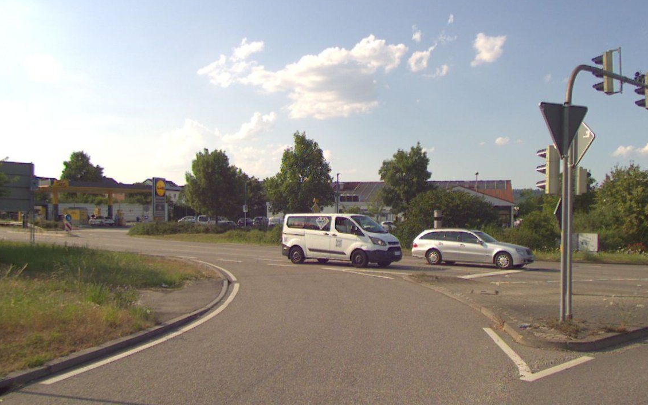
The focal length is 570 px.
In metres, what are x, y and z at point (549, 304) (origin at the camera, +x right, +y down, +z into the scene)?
(3.97, 1.74, 10.21)

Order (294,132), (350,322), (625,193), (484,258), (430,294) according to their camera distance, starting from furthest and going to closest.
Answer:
1. (294,132)
2. (625,193)
3. (484,258)
4. (430,294)
5. (350,322)

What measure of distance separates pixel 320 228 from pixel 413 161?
94.8 ft

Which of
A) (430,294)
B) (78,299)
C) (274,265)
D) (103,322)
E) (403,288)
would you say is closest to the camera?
(103,322)

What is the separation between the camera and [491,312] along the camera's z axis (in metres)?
9.77

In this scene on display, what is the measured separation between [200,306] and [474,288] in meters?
6.51

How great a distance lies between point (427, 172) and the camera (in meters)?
49.1

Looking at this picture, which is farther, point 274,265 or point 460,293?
point 274,265

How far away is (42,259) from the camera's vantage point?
18633 millimetres

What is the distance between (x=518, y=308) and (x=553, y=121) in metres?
3.18

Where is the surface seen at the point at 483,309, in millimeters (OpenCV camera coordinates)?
(2816, 1832, 10181)

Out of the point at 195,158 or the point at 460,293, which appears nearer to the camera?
the point at 460,293

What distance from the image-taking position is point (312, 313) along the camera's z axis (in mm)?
9894

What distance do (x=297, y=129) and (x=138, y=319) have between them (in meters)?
45.6

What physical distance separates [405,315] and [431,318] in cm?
56

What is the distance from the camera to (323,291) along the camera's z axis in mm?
13222

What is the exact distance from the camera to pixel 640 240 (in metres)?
36.4

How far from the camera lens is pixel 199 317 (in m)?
9.63

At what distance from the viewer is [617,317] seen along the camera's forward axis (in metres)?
8.82

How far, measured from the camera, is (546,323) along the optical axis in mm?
8126

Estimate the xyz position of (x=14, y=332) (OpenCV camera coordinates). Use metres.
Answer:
(-3.97, 1.60, 7.02)

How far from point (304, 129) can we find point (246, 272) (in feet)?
121

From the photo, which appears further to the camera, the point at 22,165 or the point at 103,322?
the point at 22,165
